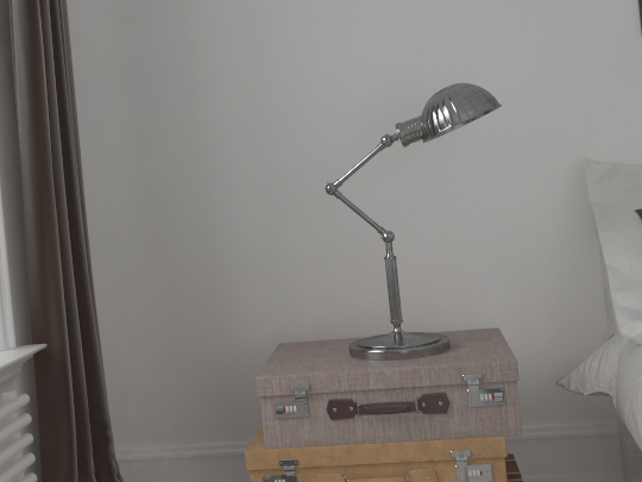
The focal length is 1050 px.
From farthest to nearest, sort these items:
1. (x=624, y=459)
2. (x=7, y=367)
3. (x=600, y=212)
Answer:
(x=624, y=459), (x=600, y=212), (x=7, y=367)

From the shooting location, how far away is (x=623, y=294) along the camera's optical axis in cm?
290

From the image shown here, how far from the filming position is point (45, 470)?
2733 mm

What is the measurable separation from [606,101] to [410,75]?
1.95 ft

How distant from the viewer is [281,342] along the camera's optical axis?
3.42 m

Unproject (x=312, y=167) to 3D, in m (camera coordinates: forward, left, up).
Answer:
(3.37, 0.03, 0.24)

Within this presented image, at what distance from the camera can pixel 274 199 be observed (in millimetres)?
3389

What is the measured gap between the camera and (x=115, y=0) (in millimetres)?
3380

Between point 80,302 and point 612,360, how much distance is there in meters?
1.49

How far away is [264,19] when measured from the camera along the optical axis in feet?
11.0

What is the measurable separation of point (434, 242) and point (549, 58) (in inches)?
26.2

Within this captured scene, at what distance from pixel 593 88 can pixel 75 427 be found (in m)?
1.84

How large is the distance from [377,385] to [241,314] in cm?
85

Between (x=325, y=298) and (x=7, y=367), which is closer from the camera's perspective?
(x=7, y=367)

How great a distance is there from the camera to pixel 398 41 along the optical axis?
3319 mm

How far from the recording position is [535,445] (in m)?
3.37

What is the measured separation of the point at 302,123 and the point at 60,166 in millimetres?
861

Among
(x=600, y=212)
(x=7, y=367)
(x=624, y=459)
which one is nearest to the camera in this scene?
(x=7, y=367)

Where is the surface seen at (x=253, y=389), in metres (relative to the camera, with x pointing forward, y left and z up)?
(3.44, 0.22, -0.48)

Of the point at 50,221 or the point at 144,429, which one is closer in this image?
the point at 50,221

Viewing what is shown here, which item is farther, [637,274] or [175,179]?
[175,179]

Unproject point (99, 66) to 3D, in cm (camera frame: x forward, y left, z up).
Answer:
(340, 73, 57)

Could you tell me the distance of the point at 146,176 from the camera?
342cm
